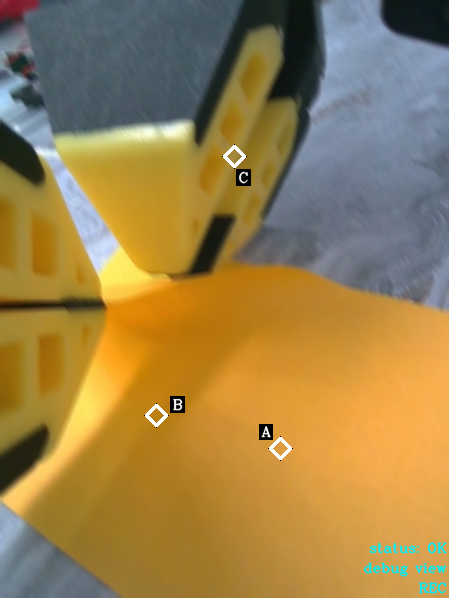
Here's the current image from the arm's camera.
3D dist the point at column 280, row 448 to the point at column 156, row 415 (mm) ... 34
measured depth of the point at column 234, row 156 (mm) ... 94
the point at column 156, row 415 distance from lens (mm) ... 100
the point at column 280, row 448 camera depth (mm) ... 89
